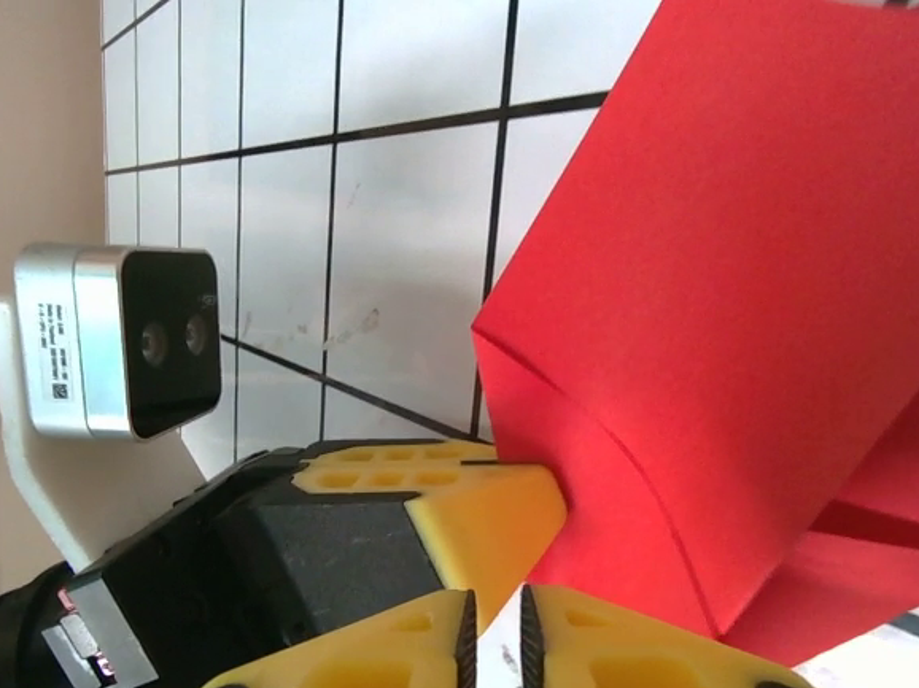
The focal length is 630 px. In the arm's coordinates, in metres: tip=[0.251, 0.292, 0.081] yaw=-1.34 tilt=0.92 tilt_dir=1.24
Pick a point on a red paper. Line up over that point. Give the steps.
Red paper: pixel (735, 329)
Spot straight below the gripper: (699, 546)
Gap right in the image ≈ 0.008 m
Gap up in the image ≈ 0.044 m
Image right, in the arm's axes = (cos(yaw), sin(yaw)) = (cos(-1.34), sin(-1.34)) = (0.229, -0.973)
Image up, in the arm's axes = (-sin(yaw), cos(yaw)) = (0.973, 0.229)
Move = gap right · image right + gap up · image up = 0.008 · (0.229, -0.973) + 0.044 · (0.973, 0.229) = (0.045, 0.002) m
Goal = tip + move = (0.251, 0.292) + (0.045, 0.002) = (0.296, 0.294) m
Distance to move = √(0.045² + 0.002²) = 0.045 m
Lined up before the move (within 0.02 m)? 0.045 ≥ 0.02, so no
